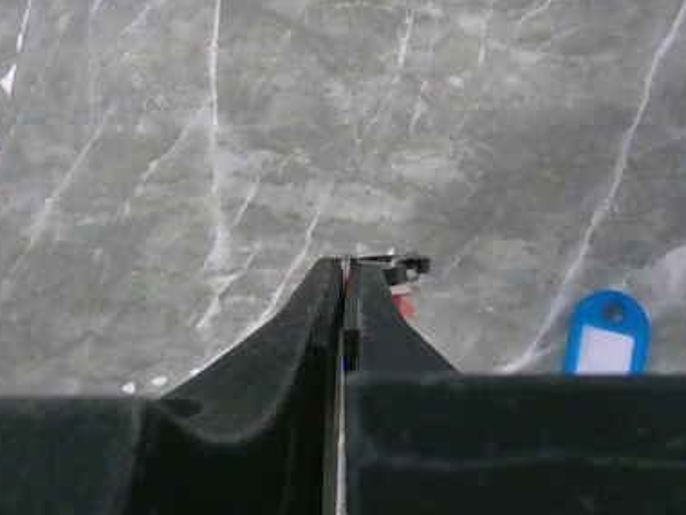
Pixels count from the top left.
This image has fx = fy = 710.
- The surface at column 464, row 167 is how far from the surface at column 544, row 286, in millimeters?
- 43 millimeters
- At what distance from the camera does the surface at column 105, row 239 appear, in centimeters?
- 24 centimeters
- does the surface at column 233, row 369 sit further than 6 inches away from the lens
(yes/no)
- no
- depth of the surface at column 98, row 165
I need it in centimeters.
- 24 centimeters
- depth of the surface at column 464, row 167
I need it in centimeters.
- 22 centimeters
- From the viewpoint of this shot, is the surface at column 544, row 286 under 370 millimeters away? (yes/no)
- yes
